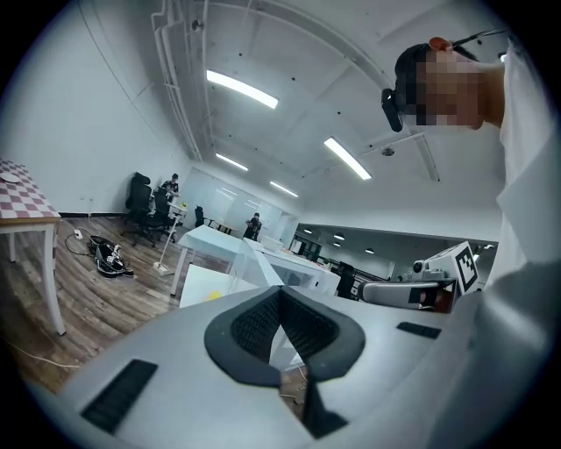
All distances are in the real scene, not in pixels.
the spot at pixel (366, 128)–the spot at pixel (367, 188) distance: 185 centimeters
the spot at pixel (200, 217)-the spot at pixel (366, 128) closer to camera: The spot at pixel (366, 128)
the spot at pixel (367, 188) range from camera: 344 centimeters
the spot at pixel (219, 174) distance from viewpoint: 513 centimeters
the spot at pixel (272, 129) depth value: 331 centimeters
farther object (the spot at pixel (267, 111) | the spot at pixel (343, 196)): The spot at pixel (343, 196)
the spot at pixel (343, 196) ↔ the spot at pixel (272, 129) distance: 311 centimeters
